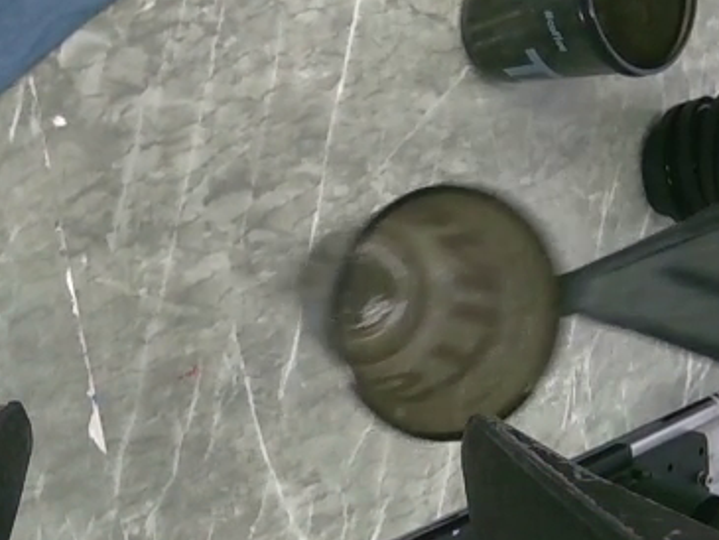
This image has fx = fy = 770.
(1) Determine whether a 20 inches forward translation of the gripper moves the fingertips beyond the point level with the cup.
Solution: yes
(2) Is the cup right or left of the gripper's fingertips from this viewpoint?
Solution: right
